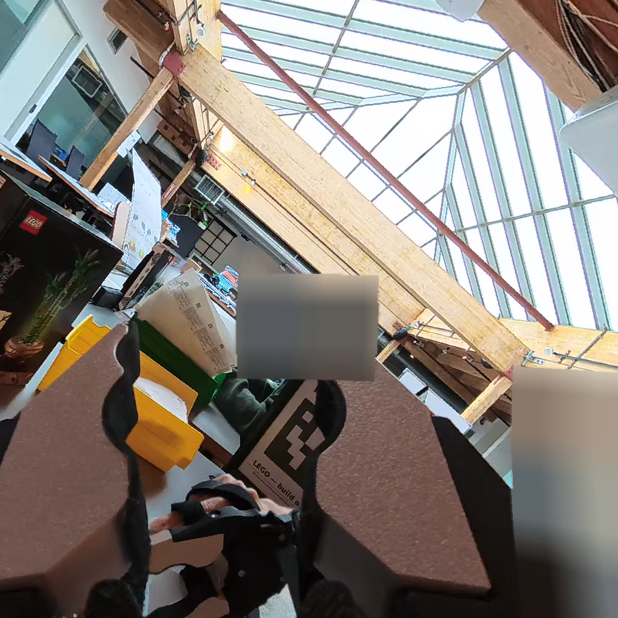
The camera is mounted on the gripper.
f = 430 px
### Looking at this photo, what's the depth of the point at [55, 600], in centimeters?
5.3

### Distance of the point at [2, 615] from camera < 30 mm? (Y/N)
N

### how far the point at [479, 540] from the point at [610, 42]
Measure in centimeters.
298.2

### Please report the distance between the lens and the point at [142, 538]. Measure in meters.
0.069

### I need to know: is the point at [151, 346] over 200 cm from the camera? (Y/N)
N

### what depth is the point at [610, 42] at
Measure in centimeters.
244.7

